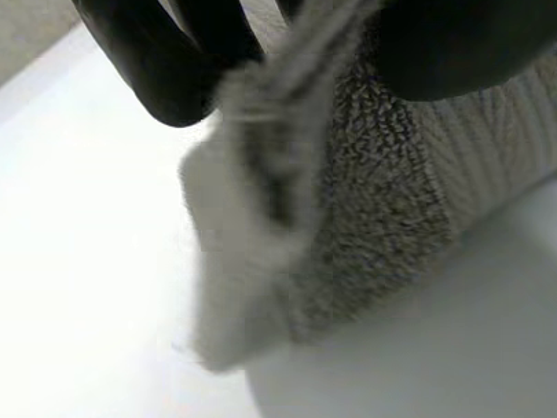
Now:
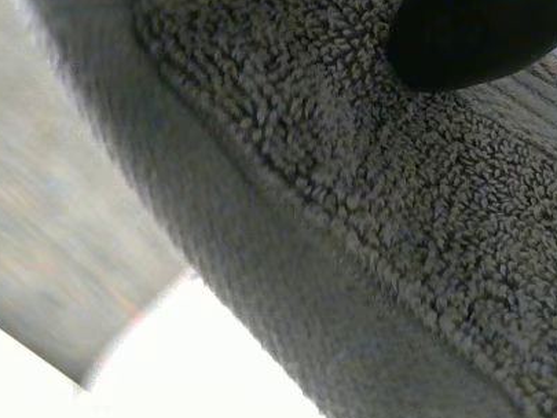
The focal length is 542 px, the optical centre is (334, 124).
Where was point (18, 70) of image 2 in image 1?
out of view
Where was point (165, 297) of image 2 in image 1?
[1, 88]
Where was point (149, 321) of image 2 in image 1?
out of view
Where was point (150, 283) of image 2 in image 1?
out of view
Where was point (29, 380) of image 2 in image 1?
out of view
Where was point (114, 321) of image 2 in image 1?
out of view
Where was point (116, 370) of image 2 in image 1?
out of view
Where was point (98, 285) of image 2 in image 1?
out of view
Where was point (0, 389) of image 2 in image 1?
out of view
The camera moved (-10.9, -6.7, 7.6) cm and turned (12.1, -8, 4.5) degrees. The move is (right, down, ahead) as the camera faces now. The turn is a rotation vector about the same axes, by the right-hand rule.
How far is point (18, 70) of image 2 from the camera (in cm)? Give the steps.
Same point in image 1: out of view, so can't triangulate
Depth ≈ 50.8 cm
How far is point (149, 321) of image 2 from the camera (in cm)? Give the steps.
Same point in image 1: out of view, so can't triangulate
Depth ≈ 55.9 cm
